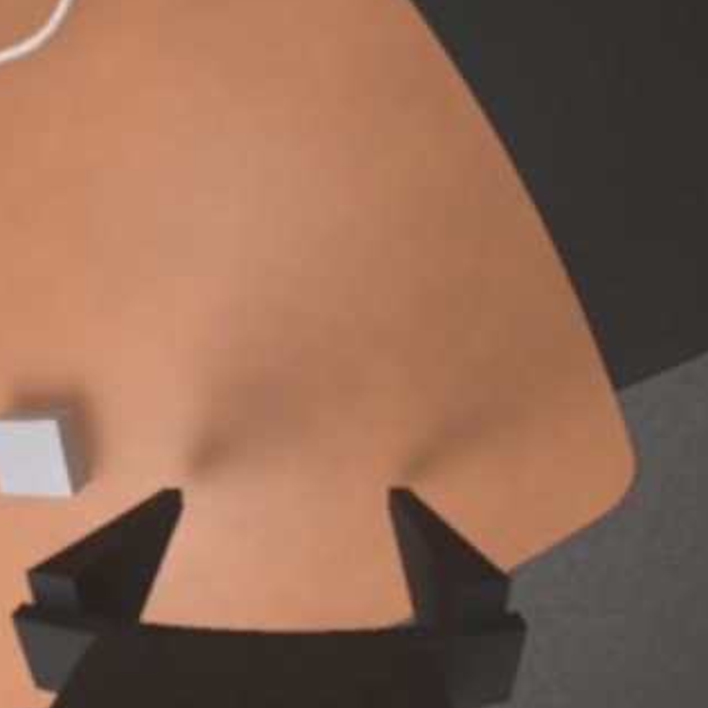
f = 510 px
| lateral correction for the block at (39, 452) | Left |
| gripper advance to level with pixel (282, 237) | 0.6 cm |
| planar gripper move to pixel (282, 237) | Left 0.1 cm, up 8.3 cm |
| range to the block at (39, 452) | 15.1 cm |
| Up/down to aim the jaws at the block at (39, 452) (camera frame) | Up |
